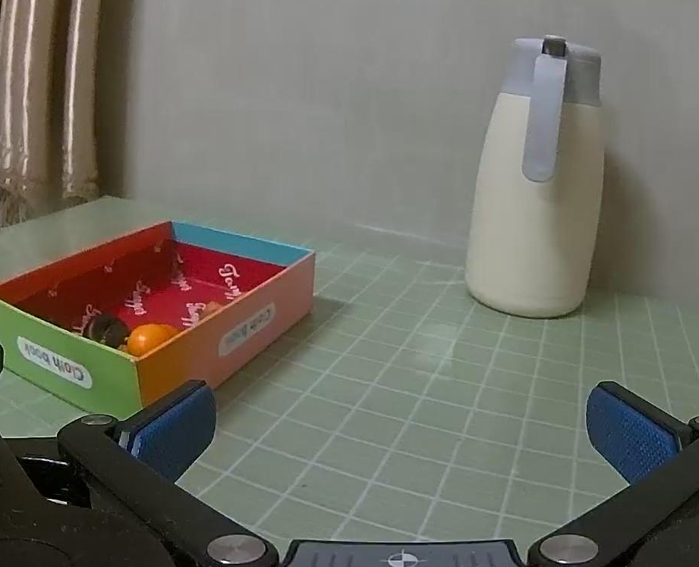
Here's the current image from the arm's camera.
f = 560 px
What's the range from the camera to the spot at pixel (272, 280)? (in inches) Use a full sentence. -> The camera sees the spot at pixel (272, 280) at a depth of 16.8 inches.
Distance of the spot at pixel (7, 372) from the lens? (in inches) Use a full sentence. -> As far as I can tell, the spot at pixel (7, 372) is 14.1 inches from the camera.
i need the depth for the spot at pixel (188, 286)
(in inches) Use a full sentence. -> The camera sees the spot at pixel (188, 286) at a depth of 21.1 inches.
